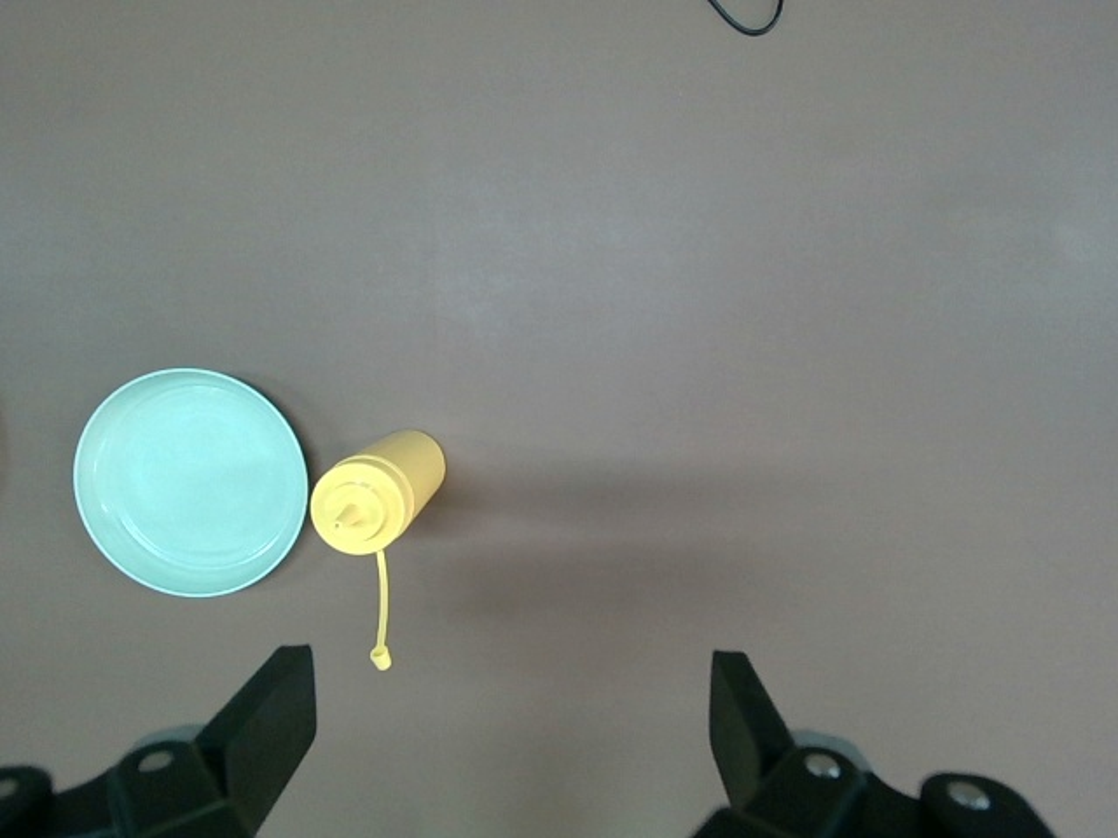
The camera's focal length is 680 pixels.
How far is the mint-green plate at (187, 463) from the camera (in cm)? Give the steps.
Actual span ≈ 19.8 cm
Edge pixels: (74, 482), (306, 482)
Span in the image = 306 - 74 = 232 px
Depth = focal length × actual span / span in the image = 680 × 19.8 / 232 = 58.0 cm
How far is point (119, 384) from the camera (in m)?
0.586
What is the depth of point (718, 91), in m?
0.567
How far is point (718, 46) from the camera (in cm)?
56.3
